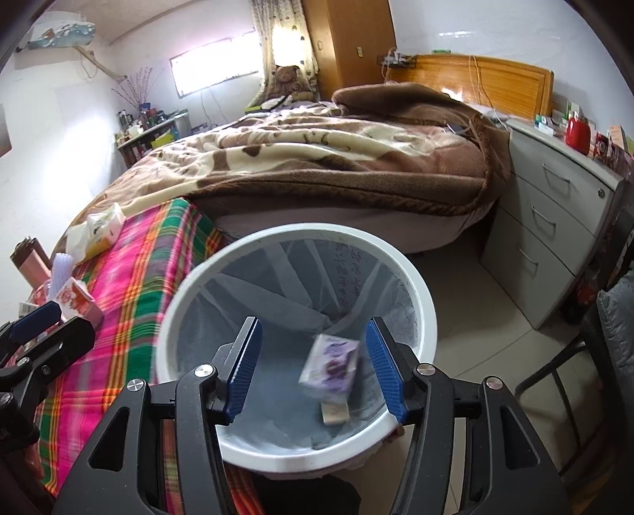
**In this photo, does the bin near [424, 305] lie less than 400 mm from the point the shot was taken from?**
Yes

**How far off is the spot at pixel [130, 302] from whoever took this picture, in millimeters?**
Approx. 233 mm

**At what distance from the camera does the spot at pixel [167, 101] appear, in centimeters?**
Approx. 183.7 cm

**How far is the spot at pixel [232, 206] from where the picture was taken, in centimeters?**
Approx. 48.4 cm

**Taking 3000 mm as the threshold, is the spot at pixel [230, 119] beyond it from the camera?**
No

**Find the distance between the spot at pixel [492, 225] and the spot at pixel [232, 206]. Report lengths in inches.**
Approx. 32.6 in

